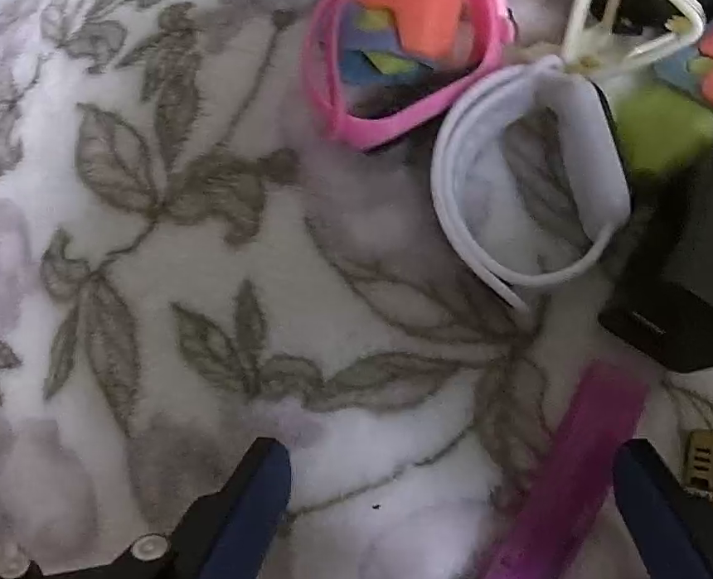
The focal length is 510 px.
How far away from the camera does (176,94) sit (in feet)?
0.506

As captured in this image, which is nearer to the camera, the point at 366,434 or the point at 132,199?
the point at 366,434

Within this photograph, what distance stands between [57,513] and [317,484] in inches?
3.50

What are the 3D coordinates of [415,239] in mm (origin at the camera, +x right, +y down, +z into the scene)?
(16, -13, 135)

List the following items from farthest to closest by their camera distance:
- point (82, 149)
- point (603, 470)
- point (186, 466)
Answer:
point (82, 149), point (186, 466), point (603, 470)

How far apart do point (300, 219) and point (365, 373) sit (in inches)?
1.79

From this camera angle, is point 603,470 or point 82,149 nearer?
point 603,470

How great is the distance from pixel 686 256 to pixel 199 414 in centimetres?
12.5

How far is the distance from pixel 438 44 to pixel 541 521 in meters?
0.128

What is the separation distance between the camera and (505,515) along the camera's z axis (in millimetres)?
117

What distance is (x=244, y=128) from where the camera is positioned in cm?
14.8

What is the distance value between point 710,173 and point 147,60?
0.588 ft

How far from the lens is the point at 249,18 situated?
6.24 inches

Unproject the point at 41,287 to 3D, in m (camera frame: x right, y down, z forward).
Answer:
(-0.106, -0.002, 0.146)

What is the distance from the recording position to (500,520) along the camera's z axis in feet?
0.384

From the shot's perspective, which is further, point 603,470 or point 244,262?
point 244,262

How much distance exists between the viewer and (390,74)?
0.456 feet

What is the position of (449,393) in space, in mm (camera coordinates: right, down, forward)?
(23, 26, 125)

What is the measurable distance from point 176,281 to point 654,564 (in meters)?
0.138

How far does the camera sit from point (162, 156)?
0.491 ft

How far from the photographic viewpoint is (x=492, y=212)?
0.134 metres

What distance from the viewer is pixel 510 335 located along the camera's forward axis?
0.126 m

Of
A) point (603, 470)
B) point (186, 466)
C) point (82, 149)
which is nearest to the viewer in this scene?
point (603, 470)
